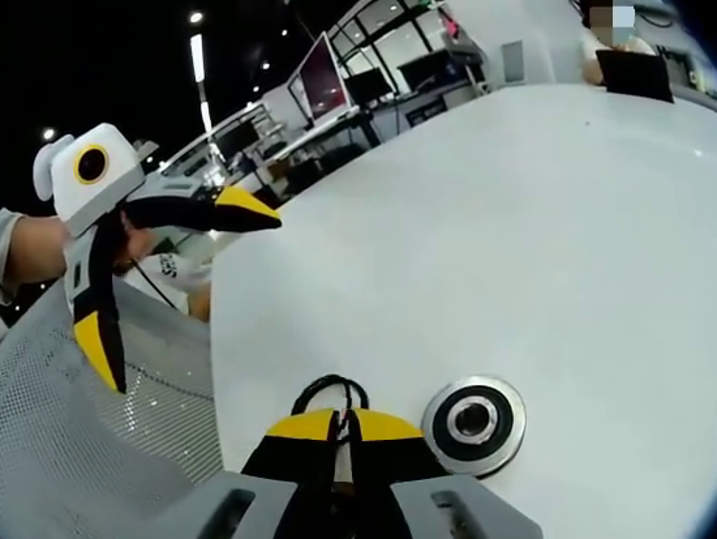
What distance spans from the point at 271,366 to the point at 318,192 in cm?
41.0

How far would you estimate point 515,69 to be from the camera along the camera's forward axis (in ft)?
4.356

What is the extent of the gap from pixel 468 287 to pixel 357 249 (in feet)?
0.425

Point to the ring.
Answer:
[327, 393]

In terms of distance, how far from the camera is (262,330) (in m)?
0.231

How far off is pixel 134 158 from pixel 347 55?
4216 millimetres

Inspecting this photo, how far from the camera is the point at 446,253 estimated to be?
0.205 metres

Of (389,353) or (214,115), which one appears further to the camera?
(214,115)

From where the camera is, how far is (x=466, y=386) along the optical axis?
9.9 cm

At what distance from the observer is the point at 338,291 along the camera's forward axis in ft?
0.750

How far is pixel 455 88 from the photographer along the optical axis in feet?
5.550

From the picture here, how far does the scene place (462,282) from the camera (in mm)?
174

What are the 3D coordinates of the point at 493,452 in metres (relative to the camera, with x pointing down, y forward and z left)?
(0.065, 0.075, -0.050)

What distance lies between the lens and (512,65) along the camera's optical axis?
1.333 metres

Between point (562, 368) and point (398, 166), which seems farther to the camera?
point (398, 166)

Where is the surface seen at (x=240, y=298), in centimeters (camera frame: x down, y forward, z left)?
(3.4, 30.6, 14.0)

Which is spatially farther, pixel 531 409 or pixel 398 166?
pixel 398 166

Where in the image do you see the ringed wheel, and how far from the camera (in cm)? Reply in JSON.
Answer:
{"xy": [477, 422], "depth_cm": 8.5}

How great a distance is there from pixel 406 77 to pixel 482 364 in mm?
3247
